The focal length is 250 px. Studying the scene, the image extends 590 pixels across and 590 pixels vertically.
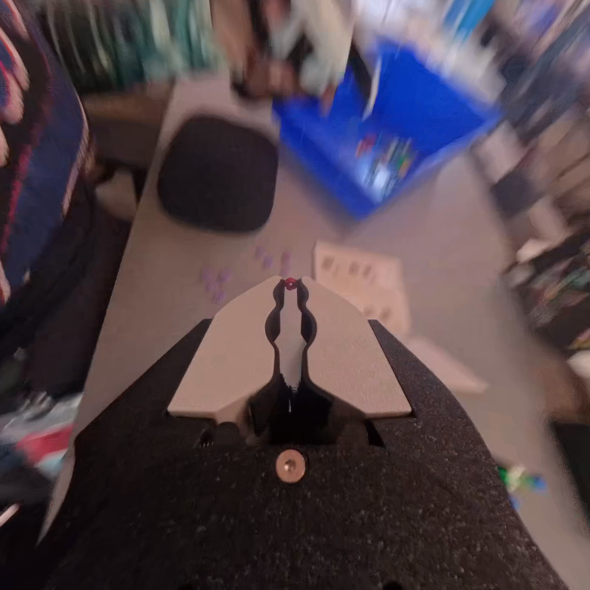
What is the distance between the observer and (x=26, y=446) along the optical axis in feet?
0.73

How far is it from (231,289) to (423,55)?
0.51 metres

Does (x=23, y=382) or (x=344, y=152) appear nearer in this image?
(x=23, y=382)

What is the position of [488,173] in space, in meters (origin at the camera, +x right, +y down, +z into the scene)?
(0.411, -0.258, 0.525)

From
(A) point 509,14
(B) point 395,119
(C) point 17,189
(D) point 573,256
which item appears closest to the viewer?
(C) point 17,189

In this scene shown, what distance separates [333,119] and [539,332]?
0.46 meters

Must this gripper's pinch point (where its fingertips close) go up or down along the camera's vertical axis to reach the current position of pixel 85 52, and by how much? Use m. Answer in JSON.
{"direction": "up", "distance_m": 0.214}

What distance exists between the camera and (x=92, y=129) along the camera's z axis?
1.048 ft

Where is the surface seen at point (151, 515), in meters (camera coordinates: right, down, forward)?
(-0.025, 0.039, 0.043)

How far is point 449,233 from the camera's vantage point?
0.40m

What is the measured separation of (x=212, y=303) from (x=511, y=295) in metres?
0.44

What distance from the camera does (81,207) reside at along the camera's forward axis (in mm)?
222

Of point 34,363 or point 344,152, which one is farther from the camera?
point 344,152

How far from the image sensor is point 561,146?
6.304 feet

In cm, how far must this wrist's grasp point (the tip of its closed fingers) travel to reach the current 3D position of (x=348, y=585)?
12.0

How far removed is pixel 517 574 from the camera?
3.8 centimetres

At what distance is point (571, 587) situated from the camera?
0.23 meters

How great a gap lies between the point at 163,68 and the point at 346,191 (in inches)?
8.98

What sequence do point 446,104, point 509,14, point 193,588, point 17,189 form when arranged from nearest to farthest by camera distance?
point 193,588
point 17,189
point 446,104
point 509,14

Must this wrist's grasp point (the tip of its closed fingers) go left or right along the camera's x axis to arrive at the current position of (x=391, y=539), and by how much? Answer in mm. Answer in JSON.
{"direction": "right", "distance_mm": 18}

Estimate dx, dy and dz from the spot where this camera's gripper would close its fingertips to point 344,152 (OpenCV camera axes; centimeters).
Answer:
(8.1, -22.2, 25.5)

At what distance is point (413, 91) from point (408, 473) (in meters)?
0.60

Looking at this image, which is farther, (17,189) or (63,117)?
(63,117)

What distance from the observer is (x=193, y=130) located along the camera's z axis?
0.984 feet

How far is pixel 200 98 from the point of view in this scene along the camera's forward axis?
0.35 m

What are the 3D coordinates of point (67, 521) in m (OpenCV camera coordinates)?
(-0.042, 0.042, 0.045)
